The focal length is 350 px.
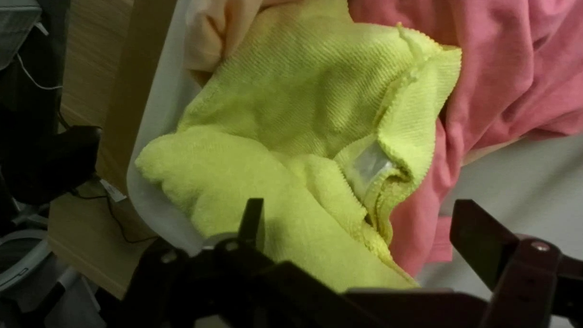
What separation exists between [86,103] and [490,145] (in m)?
0.743

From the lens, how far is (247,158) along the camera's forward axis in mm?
182

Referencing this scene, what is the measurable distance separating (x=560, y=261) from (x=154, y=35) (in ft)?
1.007

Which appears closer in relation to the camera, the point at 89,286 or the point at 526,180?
the point at 526,180

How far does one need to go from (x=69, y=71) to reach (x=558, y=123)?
0.788 metres

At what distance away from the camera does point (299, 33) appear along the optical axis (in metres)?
0.165

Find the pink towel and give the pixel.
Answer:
[502, 60]

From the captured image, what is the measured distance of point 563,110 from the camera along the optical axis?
0.187 meters

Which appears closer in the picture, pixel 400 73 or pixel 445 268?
pixel 400 73

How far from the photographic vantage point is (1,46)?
1.585 meters

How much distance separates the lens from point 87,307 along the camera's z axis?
1481 millimetres

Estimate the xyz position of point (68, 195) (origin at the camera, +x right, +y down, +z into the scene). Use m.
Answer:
(-0.548, 0.078, 0.863)

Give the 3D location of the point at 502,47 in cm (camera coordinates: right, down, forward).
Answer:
(10.2, -5.7, 16.9)

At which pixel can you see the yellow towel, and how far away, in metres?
(301,85), 0.177 metres

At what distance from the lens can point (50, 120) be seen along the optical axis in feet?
6.037

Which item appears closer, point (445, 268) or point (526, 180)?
point (526, 180)

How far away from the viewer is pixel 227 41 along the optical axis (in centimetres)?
15.8

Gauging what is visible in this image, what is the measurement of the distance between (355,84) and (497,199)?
15.8 cm

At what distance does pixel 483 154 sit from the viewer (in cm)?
23.5
